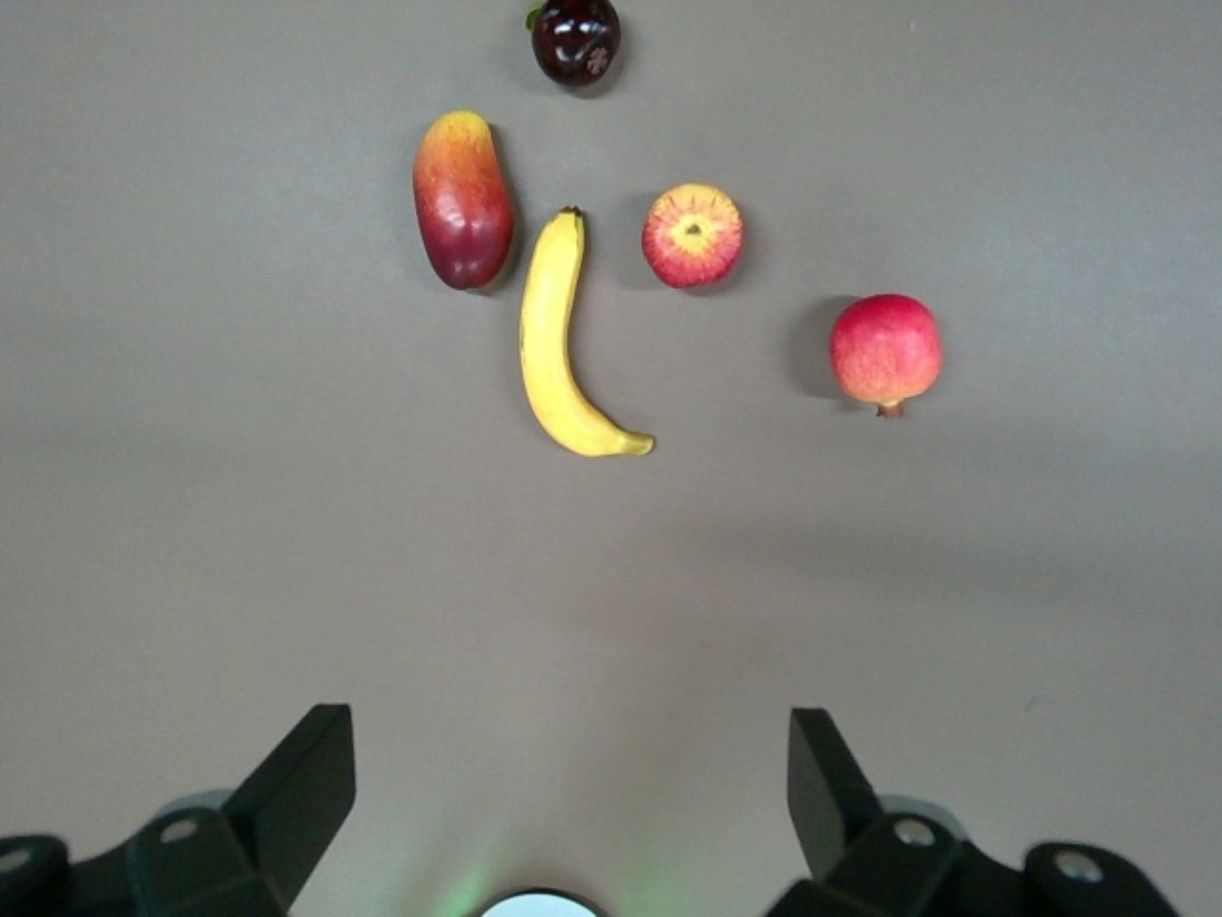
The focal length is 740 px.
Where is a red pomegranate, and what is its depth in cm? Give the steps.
Location: (884, 339)
Edge pixels: (844, 390), (927, 308)
Size in pixels = sqrt((927 - 844)**2 + (390 - 308)**2) = 117 px
True size ~ 7.6 cm
Distance = focal length * true size / size in pixels = 740 * 7.6 / 117 = 48.1 cm
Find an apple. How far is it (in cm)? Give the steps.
Location: (694, 224)
Edge pixels: (692, 184), (692, 285)
Size in pixels = 285 - 184 = 101 px
True size ~ 6.6 cm
Distance = focal length * true size / size in pixels = 740 * 6.6 / 101 = 48.4 cm
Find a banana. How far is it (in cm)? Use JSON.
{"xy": [562, 409], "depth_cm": 55.3}
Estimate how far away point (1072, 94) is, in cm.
51.5
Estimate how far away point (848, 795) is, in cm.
11.6
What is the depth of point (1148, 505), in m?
0.575
